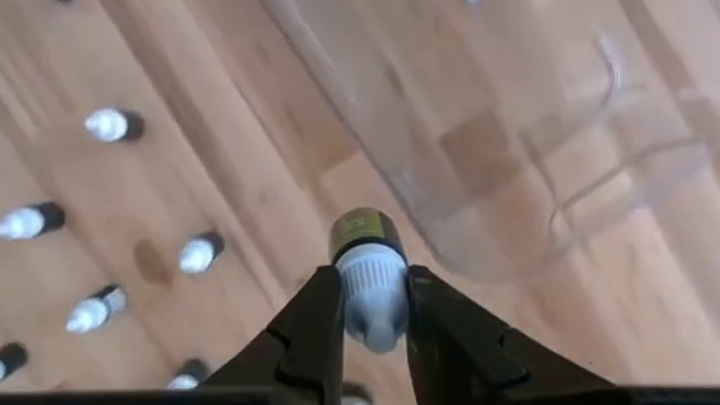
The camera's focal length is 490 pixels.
Give an estimate of the distance between the point at (392,161) and the point at (511,316). Use mm. Answer: 125
Depth of the point at (389,191) from the viewer (mm)? Answer: 310
How far does the point at (392,161) lie from the point of view of this shot (mm)? Answer: 307
what depth is the point at (511,316) at
Use mm. Answer: 321
700 millimetres — is the point at (564,285) closer than that to the camera? Answer: Yes
Say the depth of the point at (135,219). Use mm. Answer: 307
